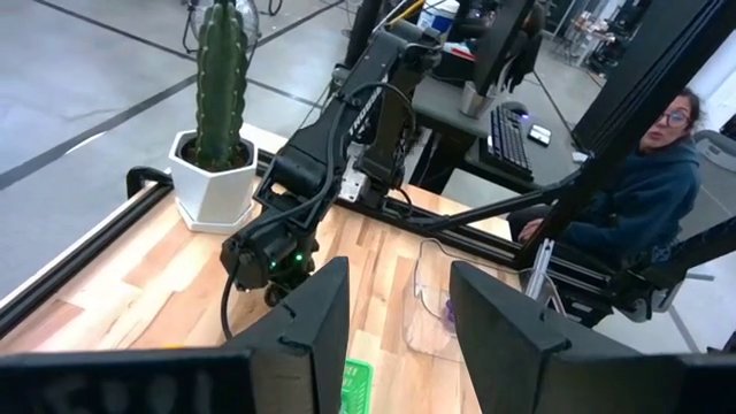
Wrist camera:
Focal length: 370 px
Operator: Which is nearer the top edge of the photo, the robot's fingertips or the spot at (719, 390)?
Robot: the robot's fingertips
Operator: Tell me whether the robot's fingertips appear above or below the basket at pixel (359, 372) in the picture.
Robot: above
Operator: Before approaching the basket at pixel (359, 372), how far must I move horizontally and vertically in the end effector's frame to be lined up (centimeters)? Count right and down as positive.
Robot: [-2.8, 32.1]
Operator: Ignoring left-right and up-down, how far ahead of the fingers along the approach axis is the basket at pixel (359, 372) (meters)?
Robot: 0.300
